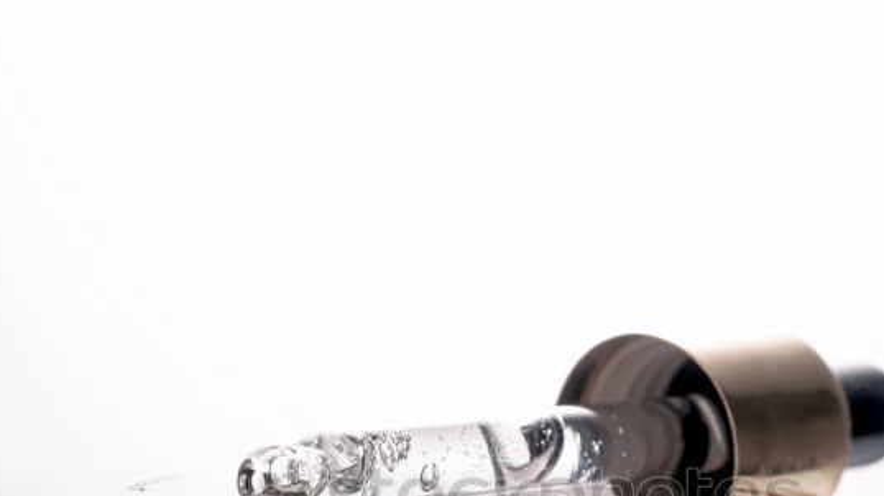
**depth check: the surface at (x=743, y=422) beyond the surface at (x=265, y=490)?**
yes

**More than 170 mm between the camera and the dropper bulb?**
yes

**Camera-to-surface at (x=671, y=419) range? Measure in mm.**
284

**Please tell me the depth of the gold metal cap as seen from the camera. Measure in mm.**
281

